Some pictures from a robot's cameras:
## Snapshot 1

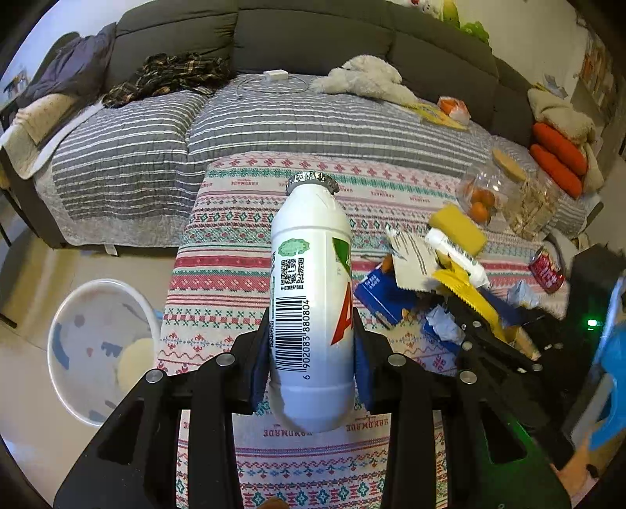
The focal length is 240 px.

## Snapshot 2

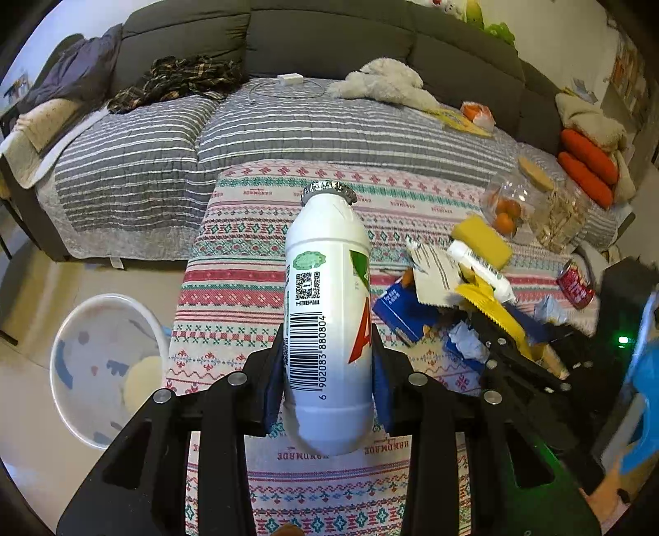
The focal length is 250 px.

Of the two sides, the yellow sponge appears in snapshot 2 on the right.
